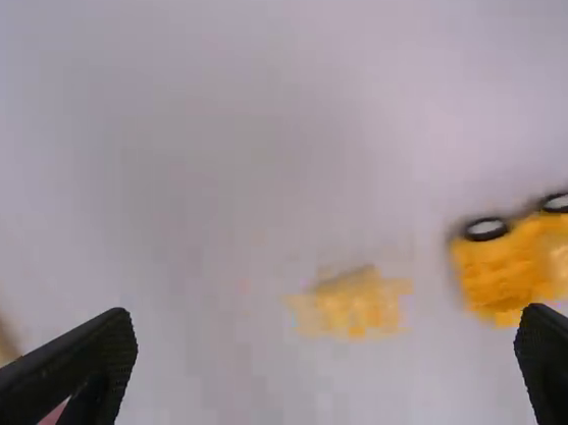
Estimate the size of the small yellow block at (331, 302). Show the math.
Actual span ~ 7.5 cm
Edges: (285, 302), (400, 302)
Span in pixels = 400 - 285 = 115 px
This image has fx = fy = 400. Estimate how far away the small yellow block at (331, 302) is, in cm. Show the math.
Depth = focal length * actual span / span in pixels = 400 * 7.5 / 115 = 26.1 cm
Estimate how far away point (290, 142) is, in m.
0.239
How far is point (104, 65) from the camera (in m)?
0.229
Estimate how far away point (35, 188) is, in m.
0.244
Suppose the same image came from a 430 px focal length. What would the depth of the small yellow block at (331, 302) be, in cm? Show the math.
Depth = focal length * actual span / span in pixels = 430 * 7.5 / 115 = 28.0 cm
